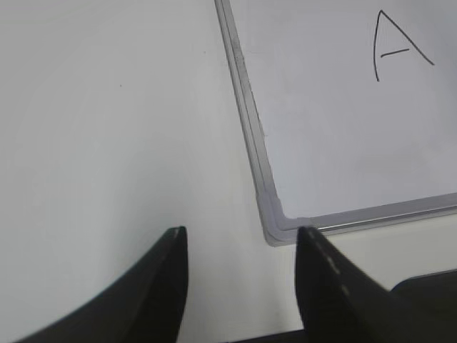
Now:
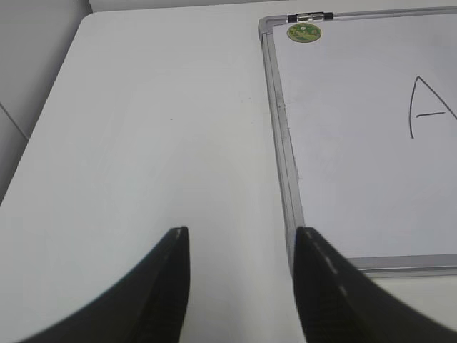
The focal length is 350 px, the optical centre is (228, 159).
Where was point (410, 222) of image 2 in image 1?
[379, 170]
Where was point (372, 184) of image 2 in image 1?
[339, 133]
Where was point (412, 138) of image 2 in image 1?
[377, 80]
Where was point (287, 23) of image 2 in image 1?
out of view
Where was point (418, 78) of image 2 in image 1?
[381, 12]
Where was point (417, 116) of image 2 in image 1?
[382, 55]
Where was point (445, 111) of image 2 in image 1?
[410, 48]
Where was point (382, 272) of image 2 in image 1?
[354, 224]
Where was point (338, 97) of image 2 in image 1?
[300, 41]
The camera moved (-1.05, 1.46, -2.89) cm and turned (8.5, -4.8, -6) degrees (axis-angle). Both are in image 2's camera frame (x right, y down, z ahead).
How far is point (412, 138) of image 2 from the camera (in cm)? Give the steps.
Same point in image 1: (377, 80)
Lens distortion: small
Corrected for the turn = (377, 80) rotated by (-8.5, 4.8, 6) degrees = (415, 149)
Shift in y = 149 - 138 = 11 px
Pixels from centre = 149 - 159 = -10 px
Depth = (focal length * move down - pixels from centre * move ahead) / shift = (350 * 1.46 - (-10) * (-2.89)) / 11 = (511 - 28.9) / 11 = 482.1 / 11 = 43.8 cm
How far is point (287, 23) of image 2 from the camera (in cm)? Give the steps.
Same point in image 1: out of view, so can't triangulate
Depth: about 61.0 cm
